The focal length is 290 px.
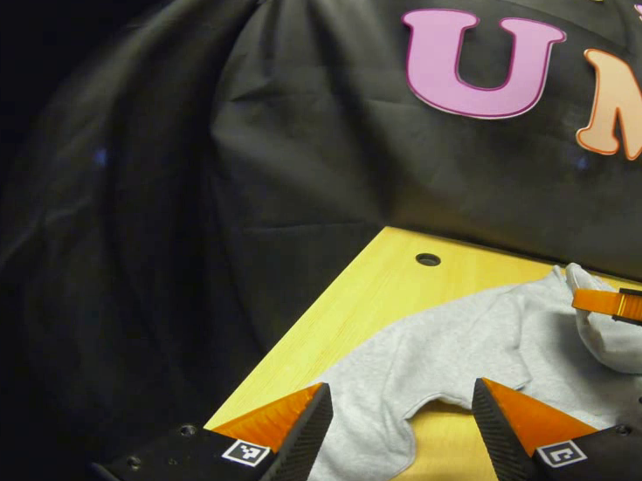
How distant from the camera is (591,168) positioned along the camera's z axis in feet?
1.15

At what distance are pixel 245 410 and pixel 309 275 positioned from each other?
498 mm

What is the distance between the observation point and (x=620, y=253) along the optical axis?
14.15 inches

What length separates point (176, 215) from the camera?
52.7 cm

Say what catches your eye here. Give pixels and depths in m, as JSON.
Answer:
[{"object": "grey sweatshirt", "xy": [449, 349], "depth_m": 0.291}, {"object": "wooden table", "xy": [371, 297], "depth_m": 0.427}]

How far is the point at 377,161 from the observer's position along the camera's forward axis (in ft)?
1.99

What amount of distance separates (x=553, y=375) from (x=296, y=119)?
0.71 meters

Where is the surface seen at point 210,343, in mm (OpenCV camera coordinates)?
(-300, 278, 638)

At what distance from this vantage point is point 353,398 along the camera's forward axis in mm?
248

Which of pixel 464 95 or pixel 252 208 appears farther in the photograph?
pixel 252 208

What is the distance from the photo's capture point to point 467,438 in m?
0.18

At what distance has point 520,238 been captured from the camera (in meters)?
0.51

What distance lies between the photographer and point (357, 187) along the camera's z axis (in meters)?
0.65

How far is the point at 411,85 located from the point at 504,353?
575mm

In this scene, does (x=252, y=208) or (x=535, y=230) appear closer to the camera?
(x=535, y=230)

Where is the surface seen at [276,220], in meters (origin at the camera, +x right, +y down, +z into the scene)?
(-0.109, -0.055, 0.668)

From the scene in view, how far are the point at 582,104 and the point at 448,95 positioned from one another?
281 mm
